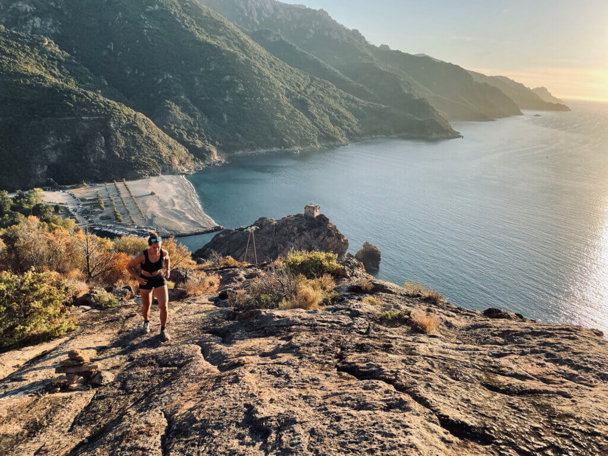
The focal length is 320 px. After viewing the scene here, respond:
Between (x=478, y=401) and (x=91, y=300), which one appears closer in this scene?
(x=478, y=401)

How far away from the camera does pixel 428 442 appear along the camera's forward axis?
3.55 meters

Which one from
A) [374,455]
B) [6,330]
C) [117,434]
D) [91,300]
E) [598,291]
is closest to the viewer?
[374,455]

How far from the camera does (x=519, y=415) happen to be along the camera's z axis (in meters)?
4.17

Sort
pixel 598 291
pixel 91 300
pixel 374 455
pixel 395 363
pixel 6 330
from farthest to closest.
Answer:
pixel 598 291 → pixel 91 300 → pixel 6 330 → pixel 395 363 → pixel 374 455

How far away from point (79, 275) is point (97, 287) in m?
2.66

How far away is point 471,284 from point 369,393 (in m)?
51.4

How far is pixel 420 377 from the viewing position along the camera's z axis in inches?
200

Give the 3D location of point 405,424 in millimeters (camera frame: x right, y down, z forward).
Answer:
(1220, 2350, 3816)

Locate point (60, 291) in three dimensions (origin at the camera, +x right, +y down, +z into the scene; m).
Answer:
(-7.39, 1.92, 9.68)

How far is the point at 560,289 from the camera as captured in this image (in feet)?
157

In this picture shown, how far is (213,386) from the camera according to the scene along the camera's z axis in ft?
16.8

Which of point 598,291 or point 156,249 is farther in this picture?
point 598,291

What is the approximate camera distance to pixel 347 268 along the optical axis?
1545 centimetres

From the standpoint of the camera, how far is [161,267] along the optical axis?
7805 mm

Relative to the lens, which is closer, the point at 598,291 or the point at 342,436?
the point at 342,436

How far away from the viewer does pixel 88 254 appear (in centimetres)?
1452

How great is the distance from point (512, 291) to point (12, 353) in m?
55.2

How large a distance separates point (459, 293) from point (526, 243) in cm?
2518

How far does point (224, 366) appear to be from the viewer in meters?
5.94

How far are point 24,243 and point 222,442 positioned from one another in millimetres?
17330

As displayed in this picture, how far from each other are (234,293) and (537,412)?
888 centimetres

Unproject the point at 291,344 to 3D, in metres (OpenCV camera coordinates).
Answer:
(-0.25, 2.44, 6.66)
